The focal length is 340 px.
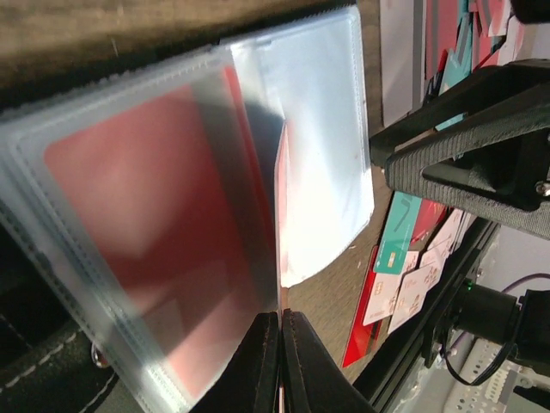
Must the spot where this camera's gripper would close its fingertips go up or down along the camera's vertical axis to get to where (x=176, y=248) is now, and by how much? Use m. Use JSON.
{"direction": "up", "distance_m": 0.025}

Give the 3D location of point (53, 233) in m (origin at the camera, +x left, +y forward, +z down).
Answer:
(0.042, 0.063, 0.005)

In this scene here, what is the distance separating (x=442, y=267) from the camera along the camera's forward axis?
0.363 metres

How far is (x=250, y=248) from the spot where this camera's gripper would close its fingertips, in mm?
30

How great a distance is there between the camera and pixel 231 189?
100 mm

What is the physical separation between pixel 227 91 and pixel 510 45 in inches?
16.13

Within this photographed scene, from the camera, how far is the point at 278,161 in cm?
10.9

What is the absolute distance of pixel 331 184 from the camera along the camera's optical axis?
0.139 m

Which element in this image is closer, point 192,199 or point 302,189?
point 192,199

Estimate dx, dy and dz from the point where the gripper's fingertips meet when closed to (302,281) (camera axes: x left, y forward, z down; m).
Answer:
(-0.011, 0.068, 0.000)

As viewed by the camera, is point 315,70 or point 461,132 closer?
point 315,70

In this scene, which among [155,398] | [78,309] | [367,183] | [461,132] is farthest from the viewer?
[367,183]

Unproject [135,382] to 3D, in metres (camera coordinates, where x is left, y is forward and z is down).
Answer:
(0.035, 0.083, 0.043)

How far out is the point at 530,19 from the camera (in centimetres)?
15.4

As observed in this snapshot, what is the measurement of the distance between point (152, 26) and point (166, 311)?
0.237ft

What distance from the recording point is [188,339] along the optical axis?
0.311 feet

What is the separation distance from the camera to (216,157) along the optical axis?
9.2cm

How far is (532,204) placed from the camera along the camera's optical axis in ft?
0.478

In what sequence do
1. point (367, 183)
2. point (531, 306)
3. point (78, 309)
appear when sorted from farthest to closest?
1. point (531, 306)
2. point (367, 183)
3. point (78, 309)

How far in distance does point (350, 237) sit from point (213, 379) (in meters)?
0.090

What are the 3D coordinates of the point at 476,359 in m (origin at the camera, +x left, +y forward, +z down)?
(-0.394, 0.662, 0.297)

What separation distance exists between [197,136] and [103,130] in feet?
0.077

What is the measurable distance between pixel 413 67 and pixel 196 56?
0.528ft

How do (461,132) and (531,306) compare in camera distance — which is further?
(531,306)

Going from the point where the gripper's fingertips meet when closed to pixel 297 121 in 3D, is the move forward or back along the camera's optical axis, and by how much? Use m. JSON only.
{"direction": "forward", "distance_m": 0.020}

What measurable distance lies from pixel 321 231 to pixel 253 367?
8.6cm

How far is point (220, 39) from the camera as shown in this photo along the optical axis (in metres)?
0.099
